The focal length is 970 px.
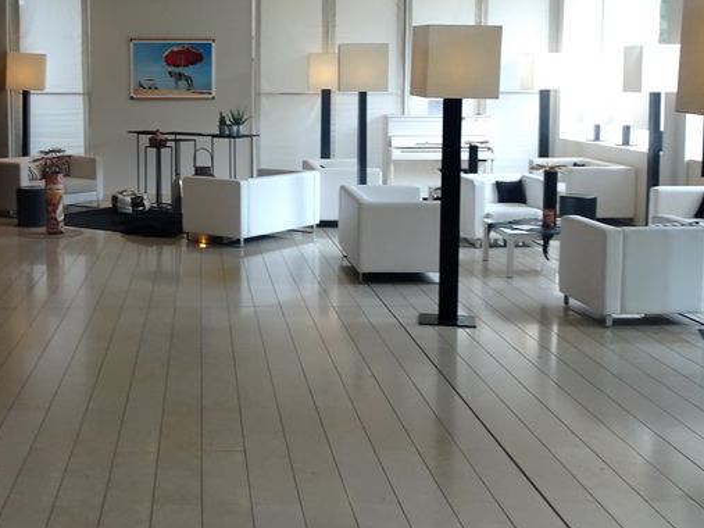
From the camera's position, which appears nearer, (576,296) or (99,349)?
(99,349)

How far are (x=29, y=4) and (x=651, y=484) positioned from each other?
10.9 meters

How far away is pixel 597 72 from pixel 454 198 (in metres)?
7.21

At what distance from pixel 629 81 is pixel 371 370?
4640 mm

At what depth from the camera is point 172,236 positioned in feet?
34.7

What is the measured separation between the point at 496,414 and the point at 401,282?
11.3 feet

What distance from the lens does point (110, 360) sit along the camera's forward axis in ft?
19.3

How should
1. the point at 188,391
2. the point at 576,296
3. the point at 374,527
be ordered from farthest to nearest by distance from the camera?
the point at 576,296 > the point at 188,391 > the point at 374,527

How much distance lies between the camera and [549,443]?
16.0 ft

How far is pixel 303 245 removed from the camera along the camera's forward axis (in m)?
10.4

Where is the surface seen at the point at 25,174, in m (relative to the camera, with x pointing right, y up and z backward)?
(-4.07, 1.10, -11.67)

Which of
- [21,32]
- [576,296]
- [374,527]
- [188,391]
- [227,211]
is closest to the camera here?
[374,527]

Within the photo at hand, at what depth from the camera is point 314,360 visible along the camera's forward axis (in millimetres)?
6078

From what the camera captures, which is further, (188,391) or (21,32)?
(21,32)

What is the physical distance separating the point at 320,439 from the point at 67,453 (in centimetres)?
119

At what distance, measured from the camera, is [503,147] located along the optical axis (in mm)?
13874

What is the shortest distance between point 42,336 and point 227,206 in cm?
383

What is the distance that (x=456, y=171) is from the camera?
689 centimetres

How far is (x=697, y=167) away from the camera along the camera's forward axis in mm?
10520

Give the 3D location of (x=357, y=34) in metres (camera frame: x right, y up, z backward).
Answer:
(0.08, 3.17, -13.28)

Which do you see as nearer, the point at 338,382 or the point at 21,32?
the point at 338,382

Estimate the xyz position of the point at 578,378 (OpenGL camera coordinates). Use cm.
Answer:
(130, -65, -598)

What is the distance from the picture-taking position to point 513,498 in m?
4.21
